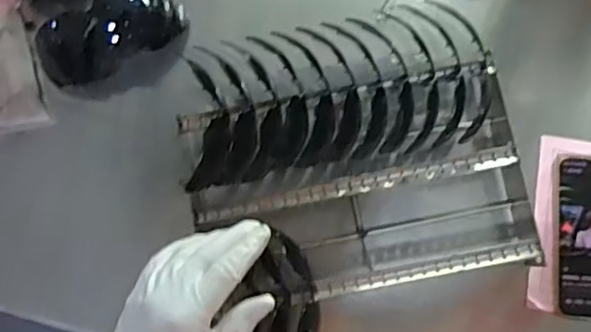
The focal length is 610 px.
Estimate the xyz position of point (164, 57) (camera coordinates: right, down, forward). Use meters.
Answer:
(-0.138, -0.114, 0.648)

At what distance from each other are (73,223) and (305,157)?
0.269m

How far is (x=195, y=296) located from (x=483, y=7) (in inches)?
19.07

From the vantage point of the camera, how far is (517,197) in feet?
1.913

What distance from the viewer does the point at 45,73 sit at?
2.052ft

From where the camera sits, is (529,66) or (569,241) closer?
(569,241)

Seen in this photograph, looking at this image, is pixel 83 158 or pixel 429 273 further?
pixel 83 158

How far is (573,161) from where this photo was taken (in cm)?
61.5

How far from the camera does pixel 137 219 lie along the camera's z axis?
653 millimetres

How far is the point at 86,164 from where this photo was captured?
653mm

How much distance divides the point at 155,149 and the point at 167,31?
124 mm

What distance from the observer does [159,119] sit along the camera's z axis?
64.9 centimetres

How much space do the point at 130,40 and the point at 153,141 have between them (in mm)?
107

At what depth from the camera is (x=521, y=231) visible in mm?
606

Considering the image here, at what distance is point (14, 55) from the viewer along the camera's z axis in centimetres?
62.6

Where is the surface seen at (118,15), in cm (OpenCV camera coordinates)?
(-17.7, -15.1, 61.1)

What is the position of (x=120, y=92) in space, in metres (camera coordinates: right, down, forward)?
(-0.186, -0.078, 0.648)

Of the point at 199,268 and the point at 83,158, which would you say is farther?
the point at 83,158

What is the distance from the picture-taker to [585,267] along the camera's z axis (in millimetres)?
590

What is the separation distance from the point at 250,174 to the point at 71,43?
22.9 centimetres

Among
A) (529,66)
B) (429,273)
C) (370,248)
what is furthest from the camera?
(529,66)

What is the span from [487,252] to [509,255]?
0.020 metres

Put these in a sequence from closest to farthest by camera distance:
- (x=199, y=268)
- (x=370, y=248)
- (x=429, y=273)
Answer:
(x=199, y=268)
(x=429, y=273)
(x=370, y=248)
